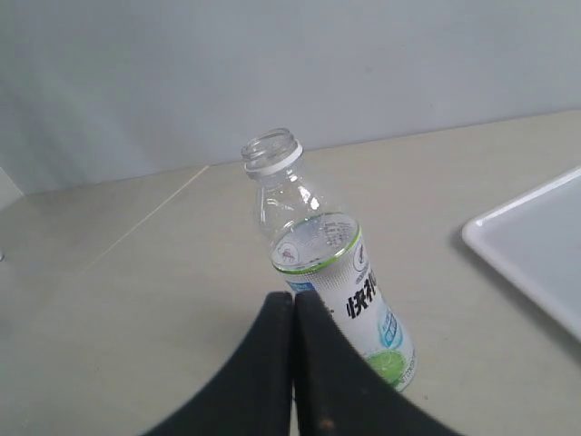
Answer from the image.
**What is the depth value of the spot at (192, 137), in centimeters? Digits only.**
101.7

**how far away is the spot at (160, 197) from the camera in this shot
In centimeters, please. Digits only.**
101.5

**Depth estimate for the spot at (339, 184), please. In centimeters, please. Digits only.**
70.3

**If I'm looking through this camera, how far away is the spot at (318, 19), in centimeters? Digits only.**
69.4

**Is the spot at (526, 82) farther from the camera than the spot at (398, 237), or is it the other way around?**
spot at (526, 82)

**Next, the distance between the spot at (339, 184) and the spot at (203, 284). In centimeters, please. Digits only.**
25.7

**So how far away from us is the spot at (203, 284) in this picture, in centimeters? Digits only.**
62.0

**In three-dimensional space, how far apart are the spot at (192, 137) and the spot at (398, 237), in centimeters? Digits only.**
63.1

